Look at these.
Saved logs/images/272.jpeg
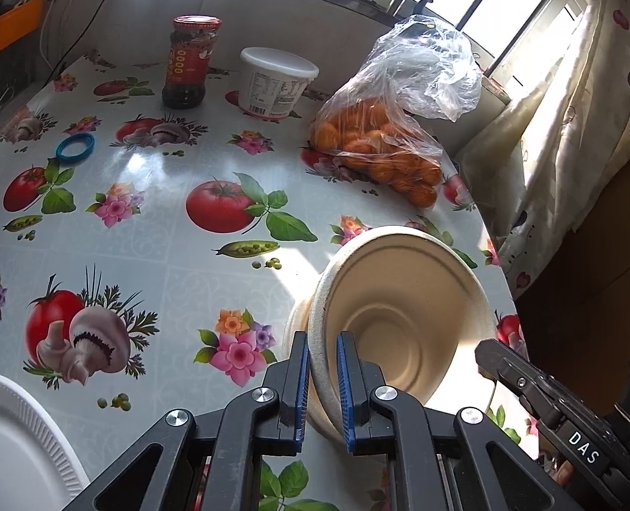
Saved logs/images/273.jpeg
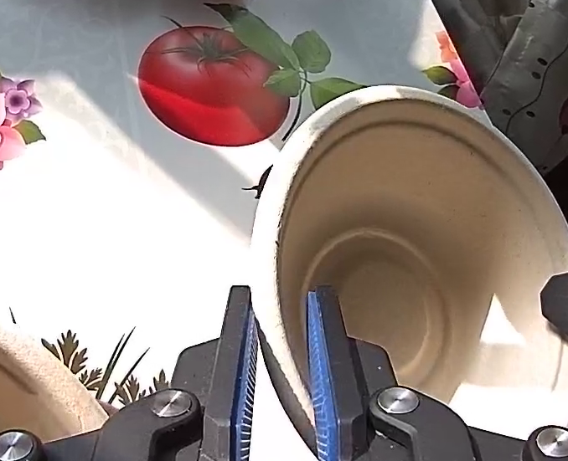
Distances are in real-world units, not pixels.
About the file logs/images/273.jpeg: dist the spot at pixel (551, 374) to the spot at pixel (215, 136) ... 6.2 inches
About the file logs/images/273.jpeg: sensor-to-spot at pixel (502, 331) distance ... 7.0 inches
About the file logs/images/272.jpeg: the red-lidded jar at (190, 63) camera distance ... 10.6 inches
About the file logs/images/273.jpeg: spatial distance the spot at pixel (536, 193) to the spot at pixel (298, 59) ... 5.2 inches
